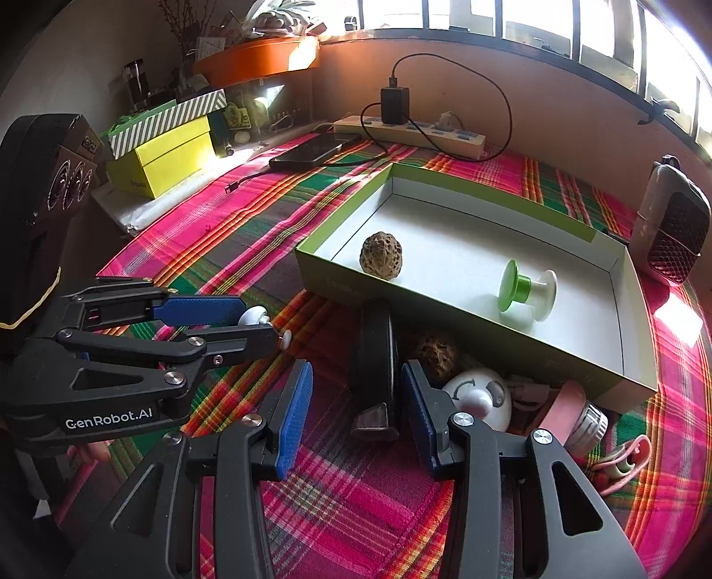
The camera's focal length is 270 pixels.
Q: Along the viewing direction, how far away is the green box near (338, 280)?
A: 153 millimetres
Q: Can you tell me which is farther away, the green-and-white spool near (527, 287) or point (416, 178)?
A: point (416, 178)
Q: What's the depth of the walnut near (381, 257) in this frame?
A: 161 millimetres
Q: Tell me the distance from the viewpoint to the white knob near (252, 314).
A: 141 millimetres
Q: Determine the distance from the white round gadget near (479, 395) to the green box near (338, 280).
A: 95 millimetres
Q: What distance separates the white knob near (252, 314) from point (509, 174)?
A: 365 millimetres
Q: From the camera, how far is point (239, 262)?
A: 208 millimetres
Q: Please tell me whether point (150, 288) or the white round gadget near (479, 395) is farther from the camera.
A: point (150, 288)
